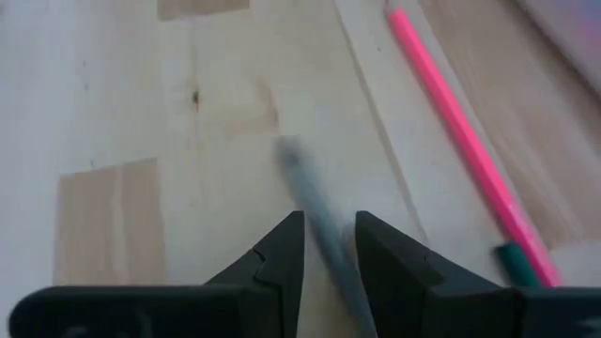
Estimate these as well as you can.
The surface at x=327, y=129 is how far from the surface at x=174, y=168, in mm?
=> 65 millimeters
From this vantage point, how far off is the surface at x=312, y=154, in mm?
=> 126 millimeters
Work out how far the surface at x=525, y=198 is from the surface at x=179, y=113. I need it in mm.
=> 148 millimeters
